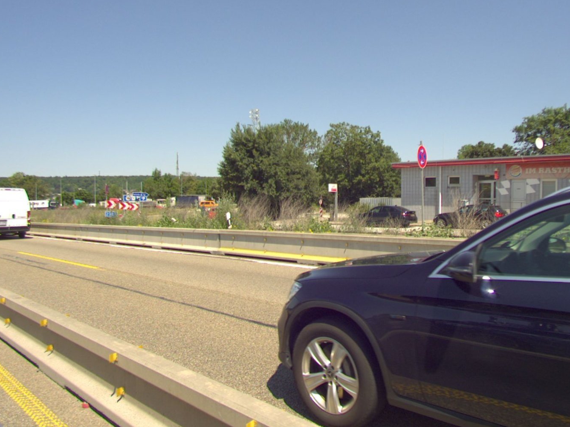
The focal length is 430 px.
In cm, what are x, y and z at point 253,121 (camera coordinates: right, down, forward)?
(-343, -972, 4662)

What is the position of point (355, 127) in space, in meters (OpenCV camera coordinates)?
(11.13, -13.26, 66.01)

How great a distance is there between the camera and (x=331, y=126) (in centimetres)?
6729

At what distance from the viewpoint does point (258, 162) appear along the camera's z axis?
39.6m

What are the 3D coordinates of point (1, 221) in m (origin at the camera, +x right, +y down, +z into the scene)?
(-14.82, 0.36, 23.51)

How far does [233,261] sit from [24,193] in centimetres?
1733

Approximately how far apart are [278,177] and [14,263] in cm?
2657

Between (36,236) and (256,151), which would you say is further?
(256,151)

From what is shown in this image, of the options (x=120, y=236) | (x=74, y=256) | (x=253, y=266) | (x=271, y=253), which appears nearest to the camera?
(x=253, y=266)

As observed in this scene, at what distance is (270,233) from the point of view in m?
12.3

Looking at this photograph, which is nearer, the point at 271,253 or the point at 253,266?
the point at 253,266

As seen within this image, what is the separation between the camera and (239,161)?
128ft

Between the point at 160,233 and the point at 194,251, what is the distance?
2561 millimetres

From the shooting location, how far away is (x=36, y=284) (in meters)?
9.35

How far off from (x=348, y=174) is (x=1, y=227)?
52.1m

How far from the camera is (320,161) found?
70.2 metres

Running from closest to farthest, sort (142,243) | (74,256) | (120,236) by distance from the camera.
1. (74,256)
2. (142,243)
3. (120,236)

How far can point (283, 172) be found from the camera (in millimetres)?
38862

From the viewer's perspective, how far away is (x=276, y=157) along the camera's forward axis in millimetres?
40667

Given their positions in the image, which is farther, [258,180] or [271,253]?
[258,180]

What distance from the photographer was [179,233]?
15.9m

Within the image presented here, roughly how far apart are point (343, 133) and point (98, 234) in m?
54.6

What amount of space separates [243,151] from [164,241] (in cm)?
2525
